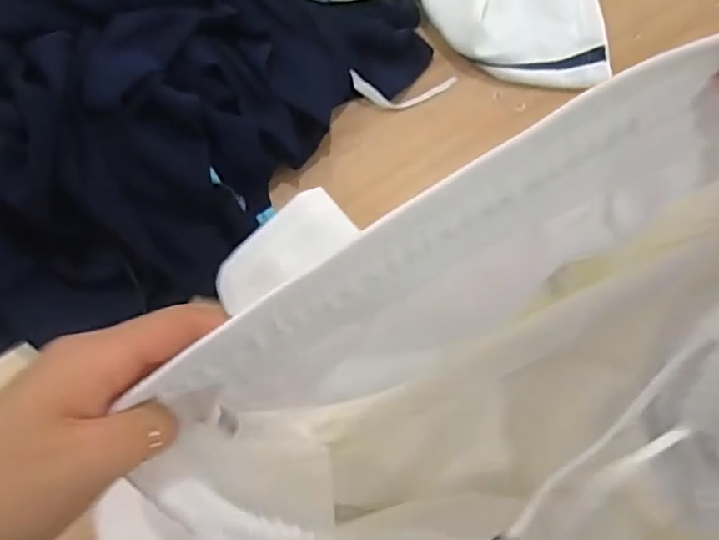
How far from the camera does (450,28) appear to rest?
60.0 centimetres

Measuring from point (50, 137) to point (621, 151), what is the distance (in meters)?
0.45

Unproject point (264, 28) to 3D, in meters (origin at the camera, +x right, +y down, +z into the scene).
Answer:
(-0.090, -0.236, 0.594)

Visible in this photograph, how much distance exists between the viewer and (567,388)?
1.111 ft

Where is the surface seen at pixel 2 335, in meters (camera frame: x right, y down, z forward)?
(-0.274, 0.048, 0.508)

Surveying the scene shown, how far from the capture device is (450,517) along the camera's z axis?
0.40 meters

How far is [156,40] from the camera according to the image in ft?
1.79

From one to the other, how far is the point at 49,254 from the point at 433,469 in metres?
0.34

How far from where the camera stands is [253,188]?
55.3 centimetres

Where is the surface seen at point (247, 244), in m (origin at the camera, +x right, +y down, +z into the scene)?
(-0.087, -0.022, 0.500)

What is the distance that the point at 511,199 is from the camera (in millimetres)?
212

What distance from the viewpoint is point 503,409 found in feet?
1.18

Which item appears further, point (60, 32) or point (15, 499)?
point (60, 32)

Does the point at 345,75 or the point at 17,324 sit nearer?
the point at 17,324

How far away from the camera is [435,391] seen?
34.6 centimetres

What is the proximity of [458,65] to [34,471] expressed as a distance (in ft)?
1.71

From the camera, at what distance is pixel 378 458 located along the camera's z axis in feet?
1.33

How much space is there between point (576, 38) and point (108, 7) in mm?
445

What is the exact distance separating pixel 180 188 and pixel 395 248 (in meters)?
0.35

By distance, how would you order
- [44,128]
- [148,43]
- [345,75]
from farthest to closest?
1. [345,75]
2. [148,43]
3. [44,128]

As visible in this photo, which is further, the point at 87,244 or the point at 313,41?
the point at 313,41

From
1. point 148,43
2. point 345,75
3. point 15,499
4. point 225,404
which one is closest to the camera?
point 15,499

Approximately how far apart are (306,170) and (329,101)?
2.64 inches
